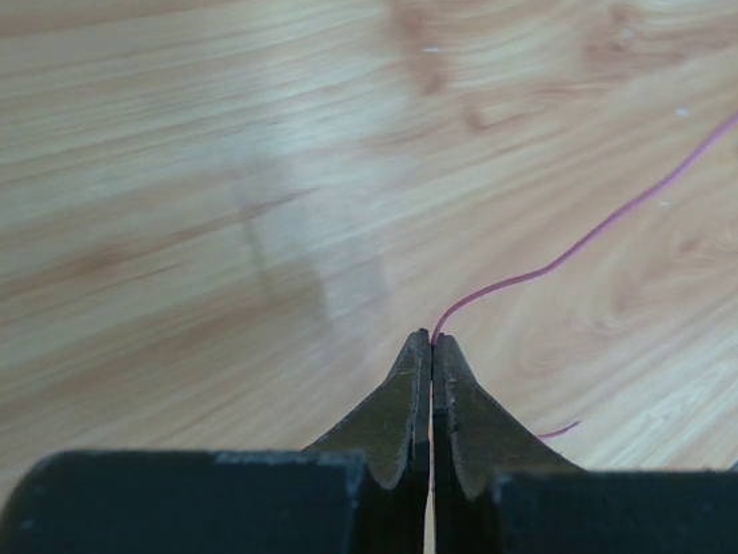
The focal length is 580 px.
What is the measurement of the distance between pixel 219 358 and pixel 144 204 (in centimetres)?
4.4

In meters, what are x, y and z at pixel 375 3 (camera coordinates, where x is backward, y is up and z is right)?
(-0.157, 0.074, 0.002)

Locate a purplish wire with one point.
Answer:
(611, 218)

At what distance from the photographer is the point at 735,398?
32.3 cm

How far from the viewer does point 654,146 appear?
230 mm

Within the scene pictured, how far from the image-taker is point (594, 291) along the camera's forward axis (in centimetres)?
23.2

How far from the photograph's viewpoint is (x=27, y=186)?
0.129 m

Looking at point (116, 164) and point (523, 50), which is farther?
point (523, 50)

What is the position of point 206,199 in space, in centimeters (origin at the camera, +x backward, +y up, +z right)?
(-14.8, 1.9, -4.0)

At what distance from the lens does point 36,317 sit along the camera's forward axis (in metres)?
0.136

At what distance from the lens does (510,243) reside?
0.202 metres

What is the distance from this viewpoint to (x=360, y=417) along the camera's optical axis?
92 millimetres

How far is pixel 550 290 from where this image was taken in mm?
218

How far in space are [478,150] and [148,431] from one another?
0.126 m

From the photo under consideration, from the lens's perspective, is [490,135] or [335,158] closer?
[335,158]

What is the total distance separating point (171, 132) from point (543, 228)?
0.131 metres

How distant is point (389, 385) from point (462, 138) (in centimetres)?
10.1

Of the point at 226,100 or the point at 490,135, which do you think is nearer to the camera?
the point at 226,100
